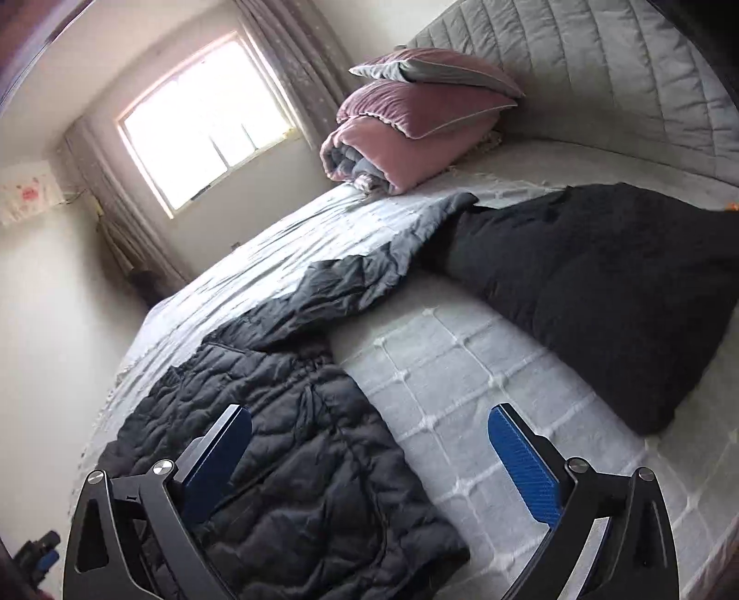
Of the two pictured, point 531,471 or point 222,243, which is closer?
point 531,471

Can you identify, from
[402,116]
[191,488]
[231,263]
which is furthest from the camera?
[231,263]

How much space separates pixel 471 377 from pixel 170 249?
2584mm

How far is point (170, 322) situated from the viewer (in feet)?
3.175

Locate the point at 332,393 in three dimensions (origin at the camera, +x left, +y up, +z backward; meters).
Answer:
(0.041, -0.074, -0.300)

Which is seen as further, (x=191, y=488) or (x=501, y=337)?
(x=501, y=337)

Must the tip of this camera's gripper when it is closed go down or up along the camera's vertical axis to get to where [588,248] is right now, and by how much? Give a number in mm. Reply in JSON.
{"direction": "up", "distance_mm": 106}

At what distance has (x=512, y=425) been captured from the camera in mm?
91

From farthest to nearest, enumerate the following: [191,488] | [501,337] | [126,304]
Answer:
[126,304] → [501,337] → [191,488]

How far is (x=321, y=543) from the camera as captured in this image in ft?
0.560

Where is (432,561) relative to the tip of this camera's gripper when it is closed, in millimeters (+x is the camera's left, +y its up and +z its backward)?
(-41, -122, -10)

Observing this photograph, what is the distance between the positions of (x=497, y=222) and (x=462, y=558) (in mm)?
339

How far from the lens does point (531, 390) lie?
0.226m

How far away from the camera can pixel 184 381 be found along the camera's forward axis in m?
0.507

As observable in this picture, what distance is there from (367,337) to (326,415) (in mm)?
138

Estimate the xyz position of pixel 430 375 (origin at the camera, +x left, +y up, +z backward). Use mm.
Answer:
(-64, -54, -293)

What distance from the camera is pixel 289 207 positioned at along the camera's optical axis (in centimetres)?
221.1

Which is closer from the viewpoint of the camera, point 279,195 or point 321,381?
point 321,381

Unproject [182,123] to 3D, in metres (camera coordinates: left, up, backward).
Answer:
(1.618, 1.737, -1.588)

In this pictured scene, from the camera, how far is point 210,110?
64.43 inches

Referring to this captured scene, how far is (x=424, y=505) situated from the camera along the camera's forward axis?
180 mm

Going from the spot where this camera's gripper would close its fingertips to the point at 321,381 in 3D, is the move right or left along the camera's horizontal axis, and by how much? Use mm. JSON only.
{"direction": "left", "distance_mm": 58}

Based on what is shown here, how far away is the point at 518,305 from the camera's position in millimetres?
260

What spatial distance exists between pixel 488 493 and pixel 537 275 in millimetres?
196

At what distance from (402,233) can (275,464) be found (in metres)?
0.431

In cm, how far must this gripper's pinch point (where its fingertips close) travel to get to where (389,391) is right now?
17.8

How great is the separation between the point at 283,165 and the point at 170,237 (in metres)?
1.172
